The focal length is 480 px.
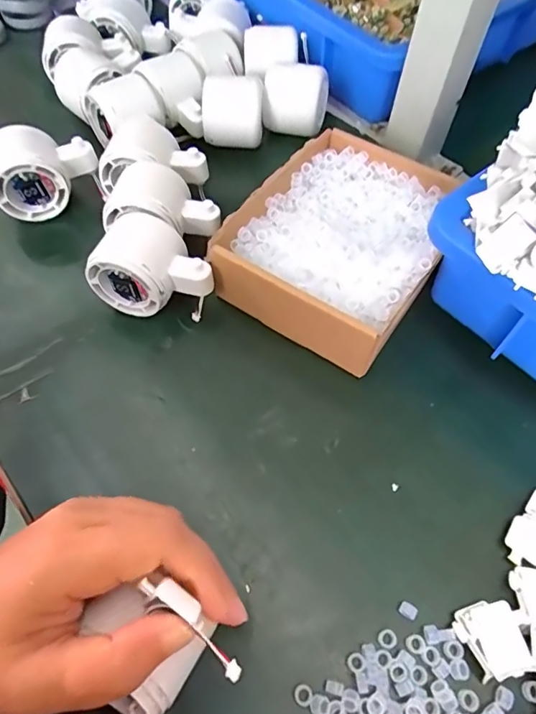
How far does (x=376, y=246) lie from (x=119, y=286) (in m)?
0.188

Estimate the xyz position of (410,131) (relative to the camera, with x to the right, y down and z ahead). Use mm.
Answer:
(124, -196, 419)

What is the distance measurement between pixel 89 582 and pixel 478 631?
195mm

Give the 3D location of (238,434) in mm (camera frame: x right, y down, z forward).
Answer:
(-19, 50, 312)

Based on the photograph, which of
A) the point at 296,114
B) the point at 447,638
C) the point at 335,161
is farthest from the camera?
the point at 296,114

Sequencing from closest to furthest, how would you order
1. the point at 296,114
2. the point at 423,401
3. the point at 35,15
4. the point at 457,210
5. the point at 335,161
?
the point at 457,210, the point at 423,401, the point at 335,161, the point at 296,114, the point at 35,15

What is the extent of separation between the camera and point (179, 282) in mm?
334

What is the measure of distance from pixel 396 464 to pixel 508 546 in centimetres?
7.5

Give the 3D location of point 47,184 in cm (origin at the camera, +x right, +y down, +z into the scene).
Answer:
(-17.5, -13.7, 38.2)

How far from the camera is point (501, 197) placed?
28.0cm

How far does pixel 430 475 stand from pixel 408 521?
0.107 ft

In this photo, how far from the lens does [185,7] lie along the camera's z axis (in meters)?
0.512

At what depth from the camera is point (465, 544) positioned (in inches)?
11.01

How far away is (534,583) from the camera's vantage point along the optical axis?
0.868 feet

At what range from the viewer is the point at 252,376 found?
0.337 meters

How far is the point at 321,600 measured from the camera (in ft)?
0.866

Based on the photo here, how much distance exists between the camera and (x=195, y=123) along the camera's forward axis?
43.8 centimetres

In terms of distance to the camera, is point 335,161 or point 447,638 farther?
point 335,161

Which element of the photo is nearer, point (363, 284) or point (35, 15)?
point (363, 284)

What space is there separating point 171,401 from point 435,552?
0.186 m

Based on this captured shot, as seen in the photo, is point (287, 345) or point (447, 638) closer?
point (447, 638)

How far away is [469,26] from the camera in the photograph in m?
0.343

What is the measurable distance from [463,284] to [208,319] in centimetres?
18.2
